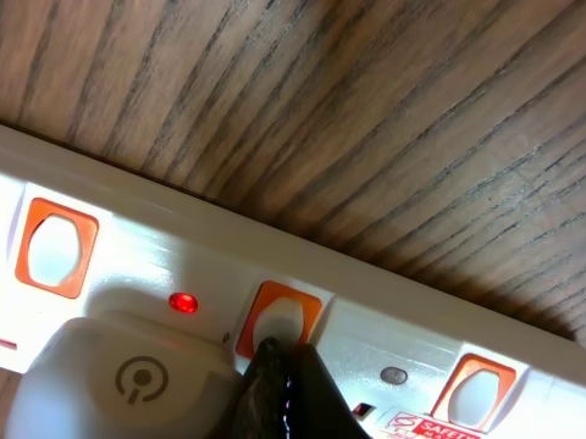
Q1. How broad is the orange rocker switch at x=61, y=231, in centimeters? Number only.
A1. 1.5

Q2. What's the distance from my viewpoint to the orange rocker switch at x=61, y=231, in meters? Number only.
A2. 0.086

